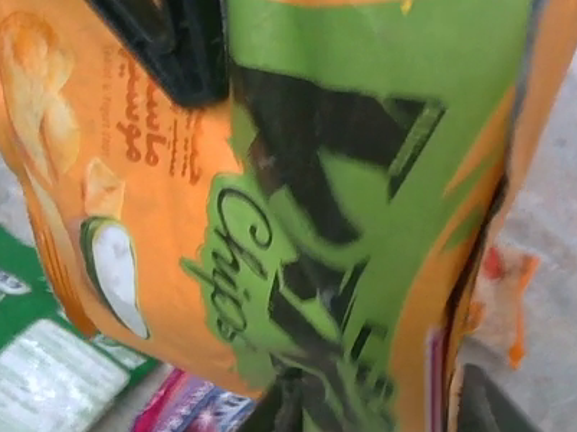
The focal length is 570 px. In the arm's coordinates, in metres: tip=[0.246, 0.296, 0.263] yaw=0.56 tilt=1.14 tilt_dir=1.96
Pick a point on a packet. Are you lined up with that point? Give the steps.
Packet: at (6, 385)
Where the gripper would land if lowered vertically: below the image
Offset right in the image ≈ -0.117 m
Offset up in the image ≈ 0.062 m
Image right, in the arm's axes = (cos(yaw), sin(yaw)) = (cos(0.56), sin(0.56)) = (0.847, 0.531)
Image up, in the arm's axes = (-sin(yaw), cos(yaw)) = (-0.531, 0.847)
Move = offset right × image right + offset up × image up = -0.117 × (0.847, 0.531) + 0.062 × (-0.531, 0.847) = (-0.132, -0.010) m
Goal = tip + move = (0.246, 0.296) + (-0.132, -0.010) = (0.114, 0.286) m
Distance to move = √((-0.132)² + (-0.010)²) = 0.132 m
Lined up (within 0.02 m)? 0.132 ≥ 0.02, so no
